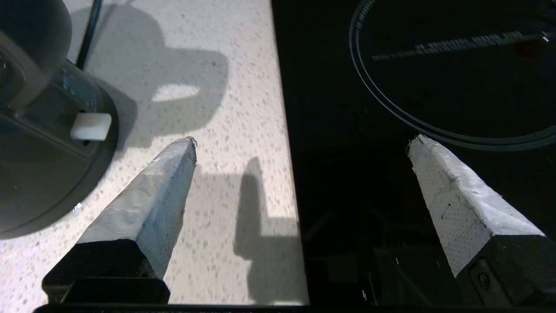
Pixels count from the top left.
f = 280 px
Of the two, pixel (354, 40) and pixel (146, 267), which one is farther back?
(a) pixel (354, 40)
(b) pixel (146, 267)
a
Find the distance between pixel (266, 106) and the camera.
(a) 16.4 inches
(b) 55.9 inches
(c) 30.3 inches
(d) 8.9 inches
d
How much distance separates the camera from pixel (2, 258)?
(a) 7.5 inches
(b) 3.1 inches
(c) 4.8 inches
a
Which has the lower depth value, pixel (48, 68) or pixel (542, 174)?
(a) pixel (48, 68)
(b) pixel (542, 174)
a
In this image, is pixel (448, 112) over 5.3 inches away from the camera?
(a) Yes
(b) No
a
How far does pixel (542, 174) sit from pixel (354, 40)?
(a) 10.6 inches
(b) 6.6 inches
b
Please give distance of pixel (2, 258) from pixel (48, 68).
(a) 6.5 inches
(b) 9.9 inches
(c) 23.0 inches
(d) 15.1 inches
a
